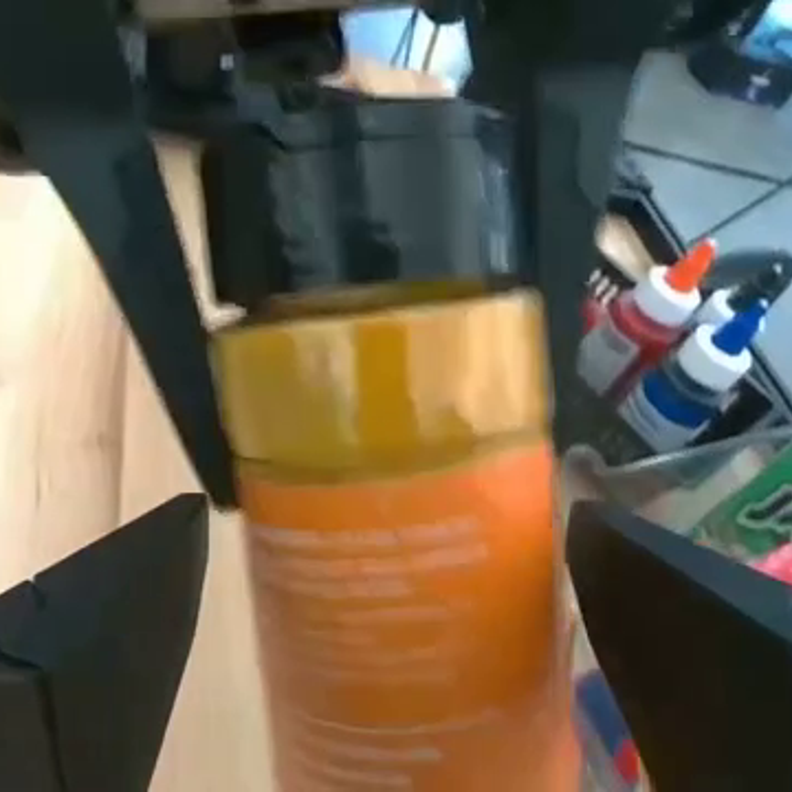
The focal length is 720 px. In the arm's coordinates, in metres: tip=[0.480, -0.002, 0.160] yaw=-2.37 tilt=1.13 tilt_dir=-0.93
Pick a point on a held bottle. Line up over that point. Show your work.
Held bottle: at (394, 507)
Going straight down, the gripper lands at: (405, 521)
Gap right in the picture: about -0.009 m
Gap up in the picture: about -0.012 m
Picture right, in the arm's axes = (cos(yaw), sin(yaw)) = (cos(-2.37), sin(-2.37)) = (-0.717, -0.697)
Picture up, in the arm's axes = (-sin(yaw), cos(yaw)) = (0.697, -0.717)
Move = gap right * picture right + gap up * picture up = -0.009 * (-0.717, -0.697) + (-0.012) * (0.697, -0.717) = (-0.002, 0.015) m
Target = tip + move = (0.480, -0.002) + (-0.002, 0.015) = (0.478, 0.013) m
Length of the move = sqrt((-0.002)^2 + 0.015^2) = 0.015 m
Lined up before the move (within 0.02 m)? 0.015 < 0.02, so yes
